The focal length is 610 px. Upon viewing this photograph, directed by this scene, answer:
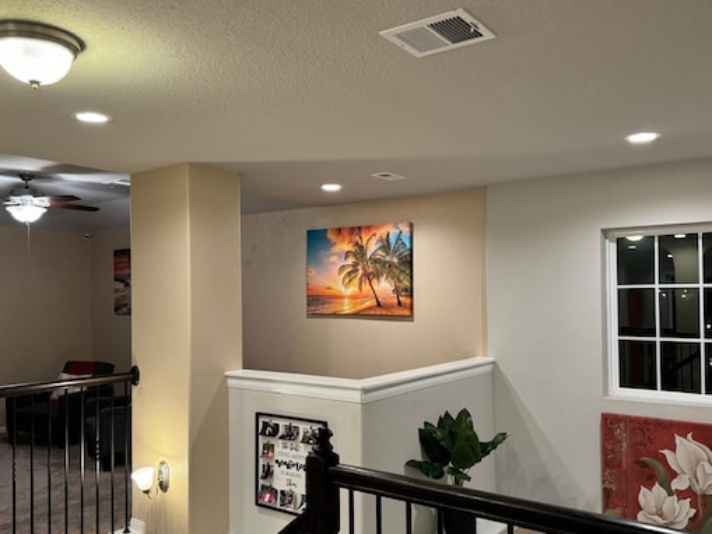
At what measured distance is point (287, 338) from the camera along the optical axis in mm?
6013

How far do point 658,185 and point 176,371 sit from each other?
331 centimetres

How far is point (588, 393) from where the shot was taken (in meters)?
4.15

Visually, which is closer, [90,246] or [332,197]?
[332,197]

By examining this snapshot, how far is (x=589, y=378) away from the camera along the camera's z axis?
13.6 ft

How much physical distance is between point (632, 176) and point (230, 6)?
3.15 meters

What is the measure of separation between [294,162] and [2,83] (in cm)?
178

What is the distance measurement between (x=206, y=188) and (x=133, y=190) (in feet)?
2.04

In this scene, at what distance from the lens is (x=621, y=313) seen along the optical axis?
4173mm

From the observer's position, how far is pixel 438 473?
3.62 meters

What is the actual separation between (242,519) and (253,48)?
3.05 m

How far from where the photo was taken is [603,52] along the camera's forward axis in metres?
2.12

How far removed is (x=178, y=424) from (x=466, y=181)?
2629 millimetres

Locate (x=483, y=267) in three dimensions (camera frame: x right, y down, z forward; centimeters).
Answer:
(100, 1, 477)

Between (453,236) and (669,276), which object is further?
(453,236)

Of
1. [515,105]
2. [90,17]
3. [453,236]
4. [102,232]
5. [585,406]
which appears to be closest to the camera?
[90,17]

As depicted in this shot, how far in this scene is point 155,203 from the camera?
405 cm

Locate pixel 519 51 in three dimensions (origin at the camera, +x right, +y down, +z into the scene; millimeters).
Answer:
(561, -740, 2098)

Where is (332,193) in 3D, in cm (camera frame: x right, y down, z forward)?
(-19, -61, 506)

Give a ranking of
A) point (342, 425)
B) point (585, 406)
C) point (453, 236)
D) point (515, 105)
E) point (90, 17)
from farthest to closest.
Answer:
point (453, 236) → point (585, 406) → point (342, 425) → point (515, 105) → point (90, 17)

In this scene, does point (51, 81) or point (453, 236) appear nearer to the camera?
point (51, 81)

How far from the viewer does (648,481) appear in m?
3.89

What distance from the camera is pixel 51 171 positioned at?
16.8 ft
